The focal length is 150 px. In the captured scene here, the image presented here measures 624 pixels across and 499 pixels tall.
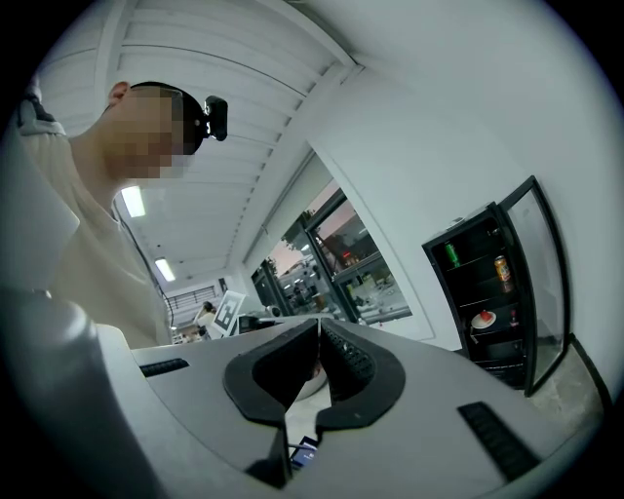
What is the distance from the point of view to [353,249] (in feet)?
5.394

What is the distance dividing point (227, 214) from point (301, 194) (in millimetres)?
1466

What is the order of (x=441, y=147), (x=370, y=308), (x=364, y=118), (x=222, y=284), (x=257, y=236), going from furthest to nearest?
(x=222, y=284), (x=257, y=236), (x=370, y=308), (x=364, y=118), (x=441, y=147)

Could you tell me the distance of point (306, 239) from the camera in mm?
1999

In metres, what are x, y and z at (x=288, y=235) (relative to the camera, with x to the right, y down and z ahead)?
(-0.488, -0.221, 2.323)

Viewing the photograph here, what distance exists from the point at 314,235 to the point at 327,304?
1011 mm

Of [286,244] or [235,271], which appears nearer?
[286,244]

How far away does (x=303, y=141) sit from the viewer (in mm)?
1434

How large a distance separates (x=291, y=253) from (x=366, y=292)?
1317mm

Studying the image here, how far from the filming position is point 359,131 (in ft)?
3.371

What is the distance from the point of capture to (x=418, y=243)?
2.995 feet

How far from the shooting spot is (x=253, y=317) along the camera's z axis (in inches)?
6.92

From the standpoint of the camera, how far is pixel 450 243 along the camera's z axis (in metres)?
0.599

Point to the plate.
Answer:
(478, 323)

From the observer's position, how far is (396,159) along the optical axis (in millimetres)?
898

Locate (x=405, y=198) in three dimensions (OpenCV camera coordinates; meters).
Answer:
(0.611, -0.359, 0.922)

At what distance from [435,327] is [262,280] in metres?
3.210

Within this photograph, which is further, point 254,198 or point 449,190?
point 254,198
